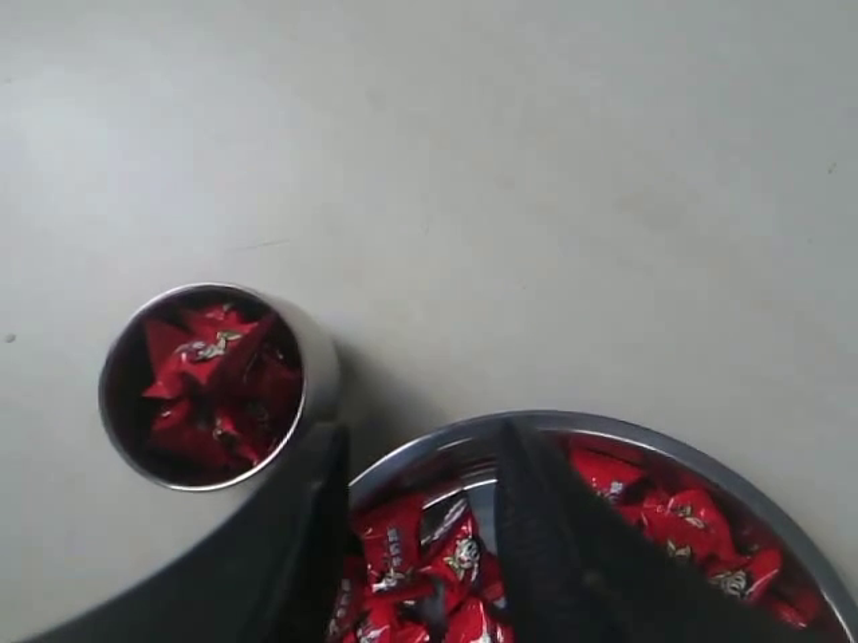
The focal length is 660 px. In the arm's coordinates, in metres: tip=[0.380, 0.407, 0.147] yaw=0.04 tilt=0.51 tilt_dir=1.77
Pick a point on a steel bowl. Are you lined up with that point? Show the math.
Steel bowl: pixel (445, 462)
Going straight down, the gripper lands at: (447, 428)
Offset right in the picture ≈ -0.001 m
Offset up in the picture ≈ -0.014 m
Picture right, in the arm's axes = (cos(yaw), sin(yaw)) = (cos(0.04), sin(0.04)) = (0.999, 0.040)
Picture up, in the arm's axes = (-sin(yaw), cos(yaw)) = (-0.040, 0.999)
Move = offset right × picture right + offset up × picture up = -0.001 × (0.999, 0.040) + (-0.014) × (-0.040, 0.999) = (0.000, -0.014) m
Target = tip + move = (0.380, 0.407) + (0.000, -0.014) = (0.380, 0.393) m
Length of the move = √(0.000² + (-0.014)²) = 0.014 m
Lined up (within 0.02 m)? 0.014 < 0.02, so yes
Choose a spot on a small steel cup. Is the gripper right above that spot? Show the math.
Small steel cup: pixel (126, 374)
Going straight down, the gripper lands at: (447, 428)
Offset right in the picture ≈ -0.101 m
Offset up in the picture ≈ 0.017 m
Picture right, in the arm's axes = (cos(yaw), sin(yaw)) = (cos(0.04), sin(0.04)) = (0.999, 0.040)
Picture up, in the arm's axes = (-sin(yaw), cos(yaw)) = (-0.040, 0.999)
Move = offset right × picture right + offset up × picture up = -0.101 × (0.999, 0.040) + 0.017 × (-0.040, 0.999) = (-0.102, 0.013) m
Target = tip + move = (0.380, 0.407) + (-0.102, 0.013) = (0.278, 0.420) m
Length of the move = √((-0.102)² + 0.013²) = 0.103 m
Lined up (within 0.02 m)? 0.103 ≥ 0.02, so no
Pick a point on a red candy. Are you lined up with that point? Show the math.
Red candy: pixel (606, 474)
Going straight down, the gripper lands at: (447, 428)
Offset right in the picture ≈ 0.061 m
Offset up in the picture ≈ -0.017 m
Picture right, in the arm's axes = (cos(yaw), sin(yaw)) = (cos(0.04), sin(0.04)) = (0.999, 0.040)
Picture up, in the arm's axes = (-sin(yaw), cos(yaw)) = (-0.040, 0.999)
Move = offset right × picture right + offset up × picture up = 0.061 × (0.999, 0.040) + (-0.017) × (-0.040, 0.999) = (0.062, -0.015) m
Target = tip + move = (0.380, 0.407) + (0.062, -0.015) = (0.442, 0.392) m
Length of the move = √(0.062² + (-0.015)²) = 0.064 m
Lined up (within 0.02 m)? 0.064 ≥ 0.02, so no
